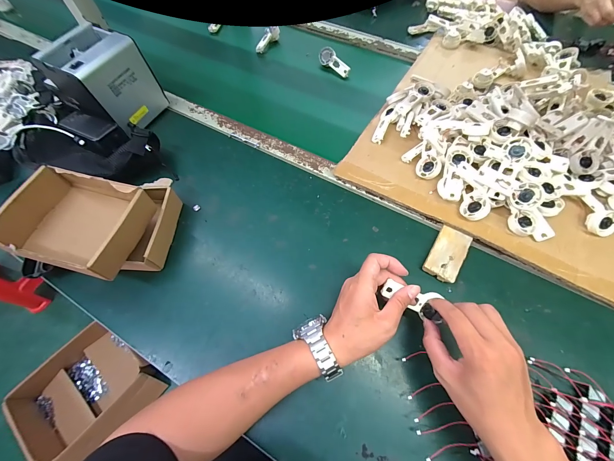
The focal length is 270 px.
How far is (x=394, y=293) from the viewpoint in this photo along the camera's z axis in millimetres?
339

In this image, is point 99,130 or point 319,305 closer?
point 319,305

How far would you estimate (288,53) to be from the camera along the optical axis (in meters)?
0.73

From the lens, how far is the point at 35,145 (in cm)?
53.4

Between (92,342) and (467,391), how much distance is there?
123.9 cm

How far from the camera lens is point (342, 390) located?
35.7 cm

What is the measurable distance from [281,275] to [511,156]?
0.40 m

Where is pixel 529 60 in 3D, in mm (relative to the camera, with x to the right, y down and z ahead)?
(506, -386, 609)

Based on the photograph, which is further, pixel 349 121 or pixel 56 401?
pixel 56 401

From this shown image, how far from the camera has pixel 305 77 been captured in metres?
0.69

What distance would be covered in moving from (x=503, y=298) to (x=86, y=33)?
0.88 metres

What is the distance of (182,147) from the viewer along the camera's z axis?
22.35 inches

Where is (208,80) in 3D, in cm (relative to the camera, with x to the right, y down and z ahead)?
(-25.1, -38.3, 68.4)

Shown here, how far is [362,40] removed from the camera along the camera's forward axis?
721mm

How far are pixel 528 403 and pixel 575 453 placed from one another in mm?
143

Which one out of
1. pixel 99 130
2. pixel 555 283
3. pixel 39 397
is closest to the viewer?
pixel 555 283

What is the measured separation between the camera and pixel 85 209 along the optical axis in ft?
1.46

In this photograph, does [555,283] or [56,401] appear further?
[56,401]

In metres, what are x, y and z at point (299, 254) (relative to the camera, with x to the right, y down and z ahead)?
(-0.013, 0.040, 0.446)

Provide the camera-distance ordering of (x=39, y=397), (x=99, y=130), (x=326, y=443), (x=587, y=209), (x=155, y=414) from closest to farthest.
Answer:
(x=155, y=414) < (x=326, y=443) < (x=587, y=209) < (x=99, y=130) < (x=39, y=397)

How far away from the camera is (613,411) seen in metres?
0.32

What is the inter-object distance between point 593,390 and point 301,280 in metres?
0.40

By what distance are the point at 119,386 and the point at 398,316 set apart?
113.4 cm
